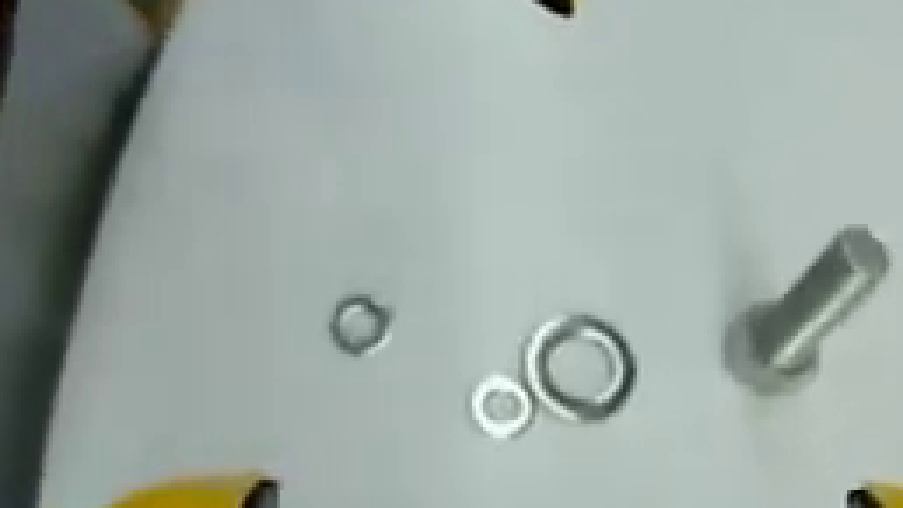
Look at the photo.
Prompt: Going sideways from the left border of the picture to the large bolt at (771, 345), would the path cross the small metal washer at (561, 331)'s horizontal position?
a) no b) yes
Response: b

Prompt: If a person described the large bolt at (771, 345) as being to the left of the small metal washer at (561, 331) here, did they make an error?
a) no b) yes
Response: b

